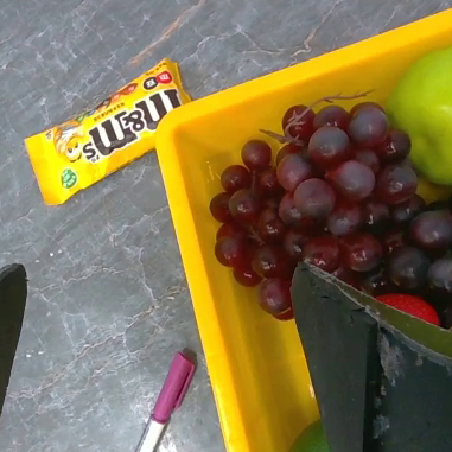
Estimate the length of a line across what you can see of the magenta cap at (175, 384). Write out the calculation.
Actual size ≈ 4.6 cm
Endpoints: (160, 423), (187, 357)
Apparent size = √((187 − 160)² + (423 − 357)²) = 71 px
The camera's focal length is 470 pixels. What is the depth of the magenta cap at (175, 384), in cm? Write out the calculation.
Distance = focal length × actual size / apparent size = 470 × 4.6 / 71 = 30.5 cm
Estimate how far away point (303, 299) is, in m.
0.140
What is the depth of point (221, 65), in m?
0.346
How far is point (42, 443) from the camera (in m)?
0.330
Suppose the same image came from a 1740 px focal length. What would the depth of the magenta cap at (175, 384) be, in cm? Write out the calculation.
Distance = focal length × actual size / apparent size = 1740 × 4.6 / 71 = 112.7 cm
